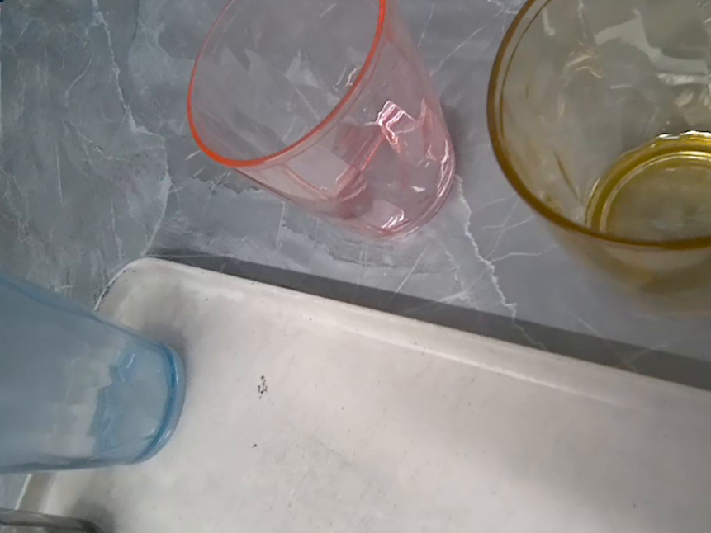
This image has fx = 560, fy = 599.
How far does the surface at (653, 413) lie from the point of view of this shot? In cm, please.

About 17.7 cm

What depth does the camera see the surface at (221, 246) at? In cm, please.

About 31.3 cm

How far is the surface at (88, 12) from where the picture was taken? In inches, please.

About 19.4 in

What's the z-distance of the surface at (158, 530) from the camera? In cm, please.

About 26.8 cm

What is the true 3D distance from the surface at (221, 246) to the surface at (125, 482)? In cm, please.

About 12.5 cm

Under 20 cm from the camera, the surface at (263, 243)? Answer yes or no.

No

